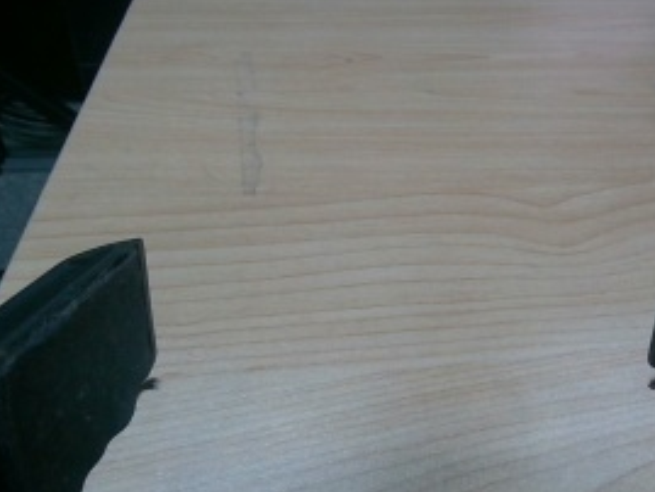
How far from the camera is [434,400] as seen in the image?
0.146 metres

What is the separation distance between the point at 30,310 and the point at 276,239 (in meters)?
0.131

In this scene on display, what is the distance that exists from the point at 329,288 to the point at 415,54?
8.72 inches

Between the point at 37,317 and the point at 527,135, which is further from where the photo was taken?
the point at 527,135

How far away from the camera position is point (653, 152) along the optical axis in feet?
0.835

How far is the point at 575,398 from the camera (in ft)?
0.482

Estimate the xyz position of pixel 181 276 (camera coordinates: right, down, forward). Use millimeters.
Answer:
(-49, 10, 181)

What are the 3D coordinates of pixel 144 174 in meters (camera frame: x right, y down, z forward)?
(-0.077, -0.030, 0.227)

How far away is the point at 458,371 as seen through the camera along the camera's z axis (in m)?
0.153

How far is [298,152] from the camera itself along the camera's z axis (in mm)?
244

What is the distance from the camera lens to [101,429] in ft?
0.246

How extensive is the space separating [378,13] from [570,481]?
368mm

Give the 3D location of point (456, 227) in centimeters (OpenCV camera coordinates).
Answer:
(5.1, -0.7, 20.5)

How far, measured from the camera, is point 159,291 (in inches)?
6.94

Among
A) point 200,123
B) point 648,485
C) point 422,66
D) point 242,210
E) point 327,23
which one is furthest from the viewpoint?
point 327,23

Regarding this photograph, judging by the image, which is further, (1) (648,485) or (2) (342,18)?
(2) (342,18)

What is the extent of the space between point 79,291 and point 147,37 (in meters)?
0.323

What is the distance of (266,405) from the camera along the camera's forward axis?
14.4 centimetres

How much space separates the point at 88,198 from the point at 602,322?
7.67 inches

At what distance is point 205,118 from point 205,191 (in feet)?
0.211

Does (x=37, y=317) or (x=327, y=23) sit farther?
(x=327, y=23)

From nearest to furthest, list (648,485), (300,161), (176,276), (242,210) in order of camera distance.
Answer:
1. (648,485)
2. (176,276)
3. (242,210)
4. (300,161)

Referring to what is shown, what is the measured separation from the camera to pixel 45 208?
0.207m
